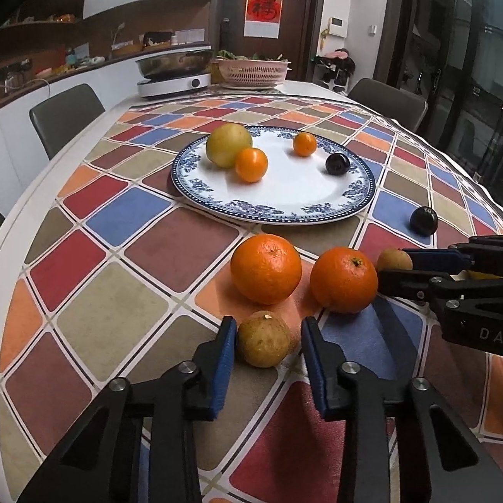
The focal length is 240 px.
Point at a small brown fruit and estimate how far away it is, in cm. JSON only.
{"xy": [264, 339], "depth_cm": 10.3}
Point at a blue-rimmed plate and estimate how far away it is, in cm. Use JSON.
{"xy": [283, 209], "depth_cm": 18.6}
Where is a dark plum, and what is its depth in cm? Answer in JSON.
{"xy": [337, 163], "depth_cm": 23.5}
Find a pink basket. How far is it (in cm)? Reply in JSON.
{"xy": [254, 74], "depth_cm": 54.1}
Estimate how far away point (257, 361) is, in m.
0.105
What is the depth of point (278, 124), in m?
0.366
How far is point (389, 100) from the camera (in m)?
0.611
